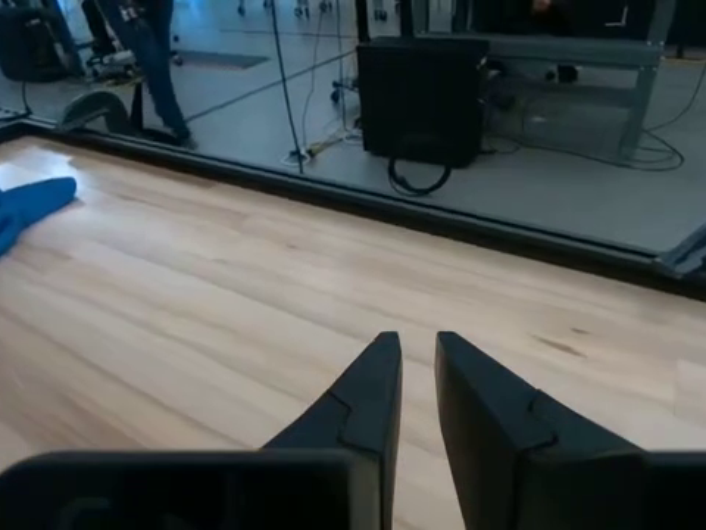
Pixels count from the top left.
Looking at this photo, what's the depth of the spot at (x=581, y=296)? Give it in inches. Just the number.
12.7
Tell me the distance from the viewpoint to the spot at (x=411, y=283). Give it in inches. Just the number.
13.7
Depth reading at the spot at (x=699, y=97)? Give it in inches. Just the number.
124.5
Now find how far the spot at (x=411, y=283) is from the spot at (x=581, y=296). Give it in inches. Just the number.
4.7
